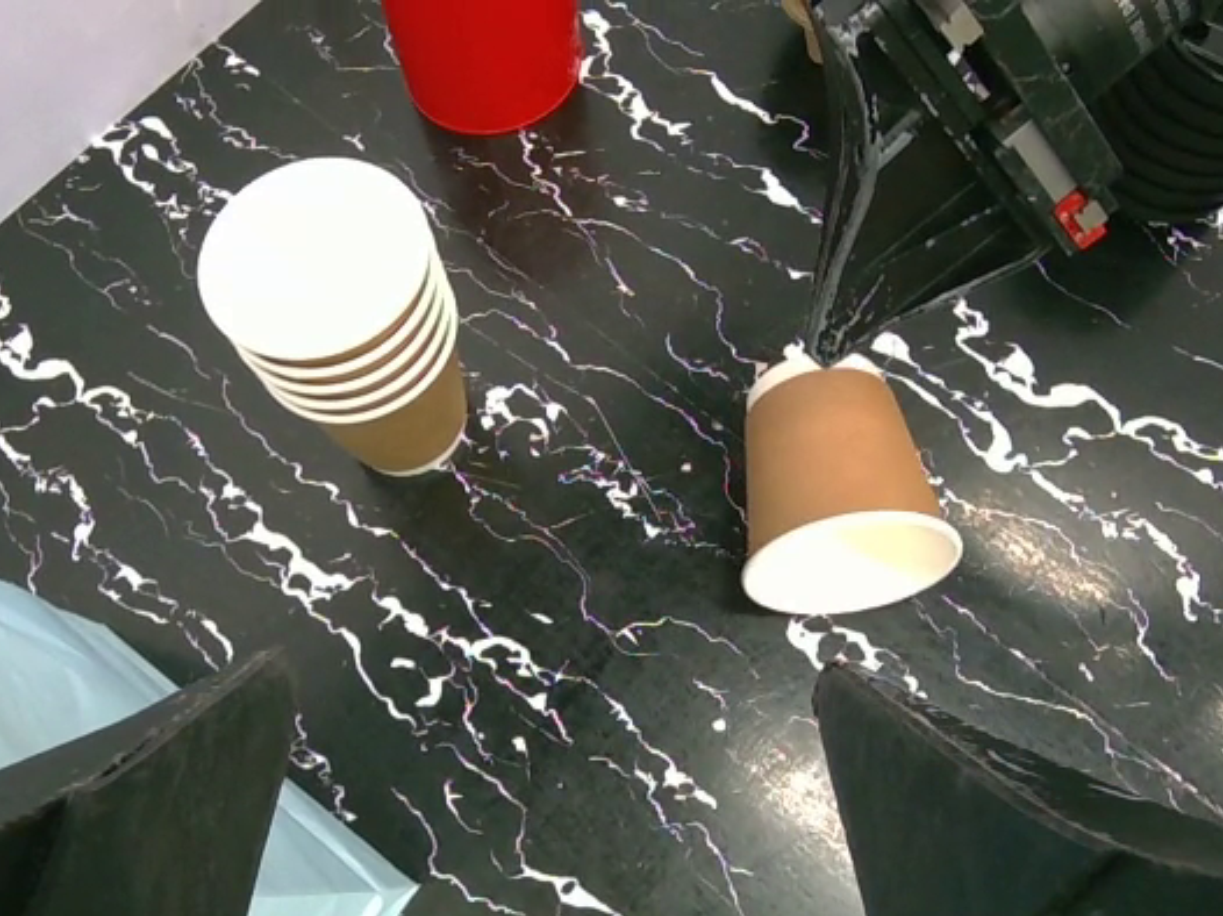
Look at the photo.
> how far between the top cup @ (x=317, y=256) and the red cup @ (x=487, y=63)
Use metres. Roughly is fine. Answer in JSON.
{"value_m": 0.21}
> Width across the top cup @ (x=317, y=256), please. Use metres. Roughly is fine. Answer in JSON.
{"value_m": 0.09}
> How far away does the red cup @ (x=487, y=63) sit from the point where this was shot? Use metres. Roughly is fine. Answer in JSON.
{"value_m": 0.48}
